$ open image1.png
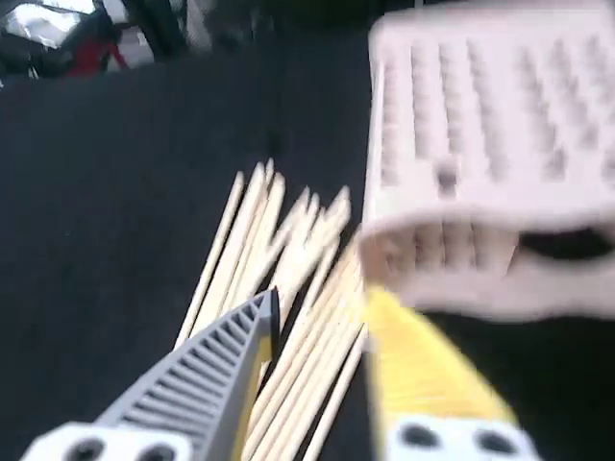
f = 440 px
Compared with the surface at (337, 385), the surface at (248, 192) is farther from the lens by 7.9 centimeters.
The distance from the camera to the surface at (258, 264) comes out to 26.0 centimeters.
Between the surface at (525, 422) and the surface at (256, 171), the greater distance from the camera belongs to the surface at (256, 171).
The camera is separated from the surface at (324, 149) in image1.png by 30.2 centimeters.
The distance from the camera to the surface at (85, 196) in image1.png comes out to 32.8 centimeters.
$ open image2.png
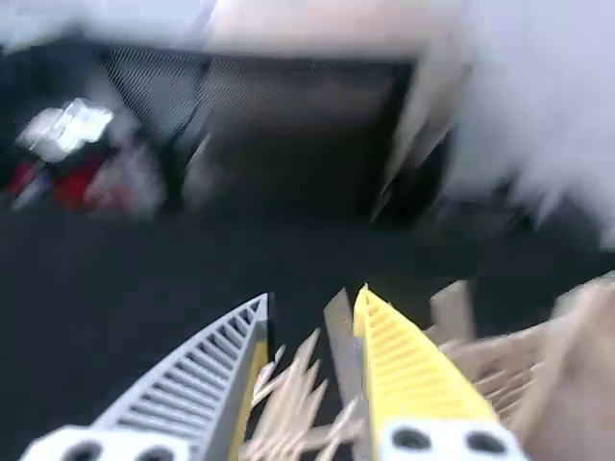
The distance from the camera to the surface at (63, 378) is 35.2 centimeters.
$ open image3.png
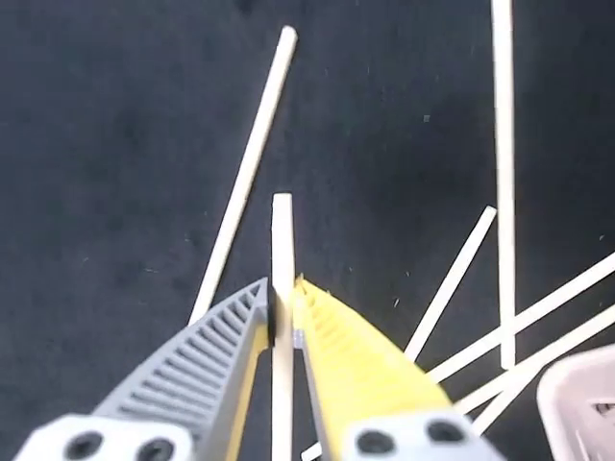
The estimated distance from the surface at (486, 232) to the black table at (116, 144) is 16.7 centimeters.
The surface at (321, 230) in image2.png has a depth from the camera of 50.4 centimeters.
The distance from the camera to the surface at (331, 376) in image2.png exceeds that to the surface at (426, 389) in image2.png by 26.7 centimeters.
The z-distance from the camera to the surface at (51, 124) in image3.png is 19.8 centimeters.
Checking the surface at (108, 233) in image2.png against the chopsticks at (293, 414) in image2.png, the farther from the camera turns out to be the surface at (108, 233) in image2.png.
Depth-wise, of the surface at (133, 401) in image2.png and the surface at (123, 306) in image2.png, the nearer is the surface at (133, 401) in image2.png.
